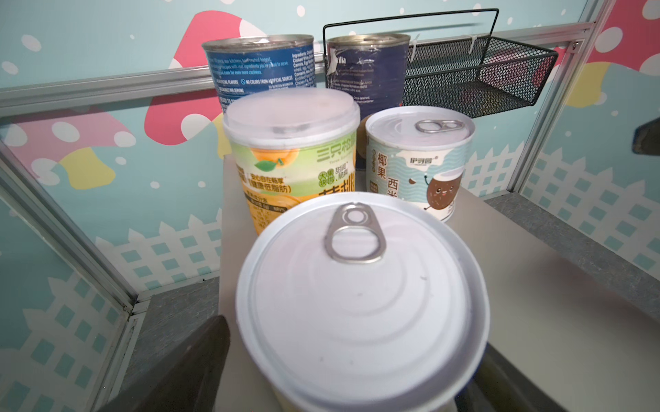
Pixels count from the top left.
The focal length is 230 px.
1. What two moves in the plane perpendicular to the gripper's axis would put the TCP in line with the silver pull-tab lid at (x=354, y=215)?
right by 0.4in, then up by 1.5in
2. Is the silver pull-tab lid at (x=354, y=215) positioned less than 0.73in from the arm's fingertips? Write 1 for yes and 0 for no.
0
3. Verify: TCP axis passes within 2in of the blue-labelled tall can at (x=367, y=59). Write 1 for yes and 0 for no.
0
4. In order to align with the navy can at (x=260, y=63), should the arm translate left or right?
left
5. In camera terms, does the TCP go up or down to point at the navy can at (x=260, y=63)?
up
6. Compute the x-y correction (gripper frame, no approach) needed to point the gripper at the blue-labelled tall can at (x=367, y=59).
right by 1.1in, then up by 3.9in
